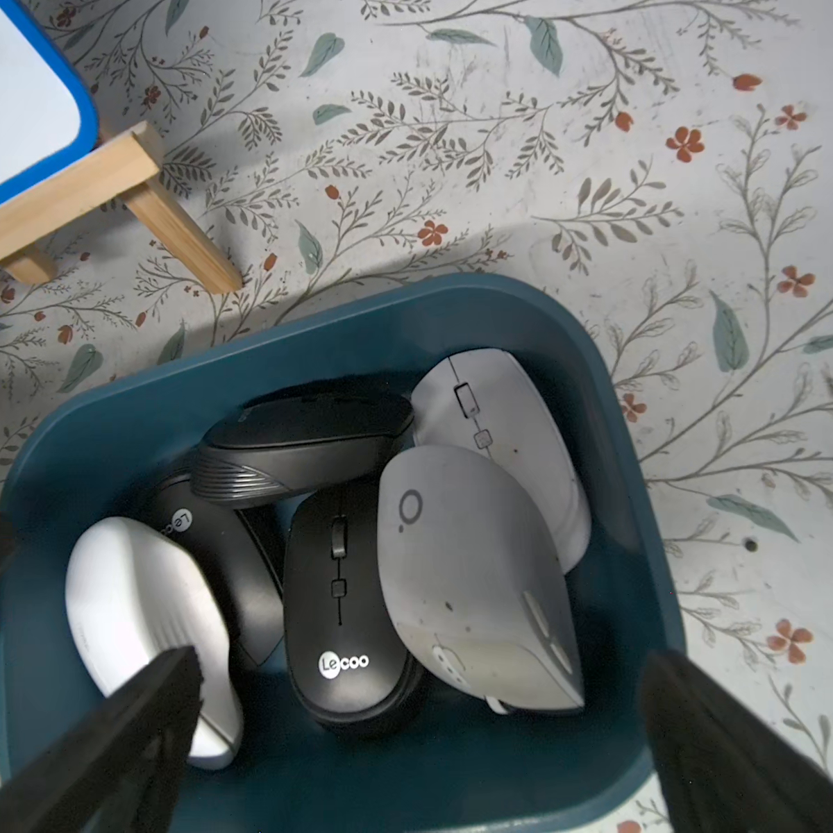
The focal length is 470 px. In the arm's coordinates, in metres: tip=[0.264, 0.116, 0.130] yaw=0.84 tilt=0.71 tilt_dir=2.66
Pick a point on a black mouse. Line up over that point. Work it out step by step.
Black mouse: pixel (343, 598)
Where the gripper would land: (463, 625)
Gap right in the picture ≈ -0.051 m
Gap up in the picture ≈ 0.001 m
Picture right, in the arm's axes = (cos(yaw), sin(yaw)) = (cos(0.84), sin(0.84)) = (0.667, 0.745)
Picture up, in the arm's axes = (-sin(yaw), cos(yaw)) = (-0.745, 0.667)
Move = gap right · picture right + gap up · picture up = -0.051 · (0.667, 0.745) + 0.001 · (-0.745, 0.667) = (-0.035, -0.037) m
New position = tip + move = (0.264, 0.116) + (-0.035, -0.037) = (0.229, 0.079) m
Length of the move = √((-0.035)² + (-0.037)²) = 0.051 m
Lined up before the move (within 0.02 m)? 0.051 ≥ 0.02, so no
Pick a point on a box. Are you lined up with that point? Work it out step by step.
Box: pixel (82, 446)
Where the gripper would land: (463, 625)
Gap right in the picture ≈ -0.170 m
Gap up in the picture ≈ 0.057 m
Picture right, in the arm's axes = (cos(yaw), sin(yaw)) = (cos(0.84), sin(0.84)) = (0.667, 0.745)
Picture up, in the arm's axes = (-sin(yaw), cos(yaw)) = (-0.745, 0.667)
Move = gap right · picture right + gap up · picture up = -0.170 · (0.667, 0.745) + 0.057 · (-0.745, 0.667) = (-0.156, -0.089) m
New position = tip + move = (0.264, 0.116) + (-0.156, -0.089) = (0.108, 0.027) m
Length of the move = √((-0.156)² + (-0.089)²) = 0.180 m
Lined up (within 0.02 m)? 0.180 ≥ 0.02, so no
